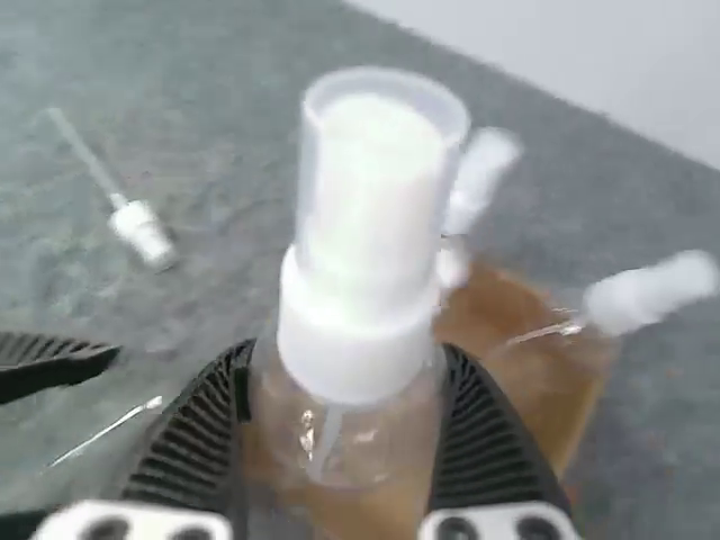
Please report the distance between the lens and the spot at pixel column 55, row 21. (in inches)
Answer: 20.3 inches.
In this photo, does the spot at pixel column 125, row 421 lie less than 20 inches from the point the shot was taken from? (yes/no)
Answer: Yes.
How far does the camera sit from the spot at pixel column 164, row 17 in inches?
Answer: 21.3 inches.
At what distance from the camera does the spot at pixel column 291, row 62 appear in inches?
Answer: 20.7 inches.
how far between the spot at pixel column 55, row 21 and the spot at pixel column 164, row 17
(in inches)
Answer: 4.2 inches.
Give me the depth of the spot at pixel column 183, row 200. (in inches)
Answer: 16.6 inches.
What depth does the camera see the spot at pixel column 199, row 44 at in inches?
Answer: 20.6 inches.
